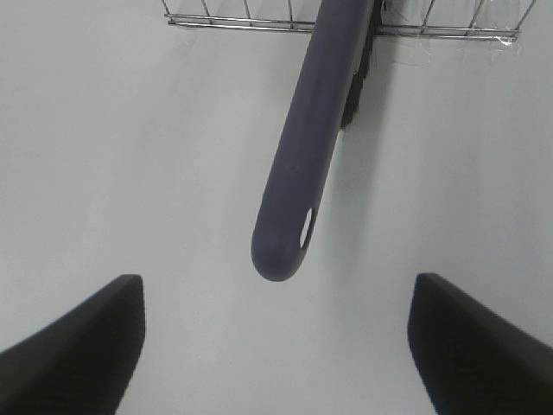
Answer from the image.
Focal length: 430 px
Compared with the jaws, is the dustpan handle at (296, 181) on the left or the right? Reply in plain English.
Relative to my fingers, the dustpan handle at (296, 181) is on my right.
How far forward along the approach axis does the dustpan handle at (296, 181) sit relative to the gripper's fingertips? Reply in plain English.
The axial distance from the jaws to the dustpan handle at (296, 181) is 0.094 m.
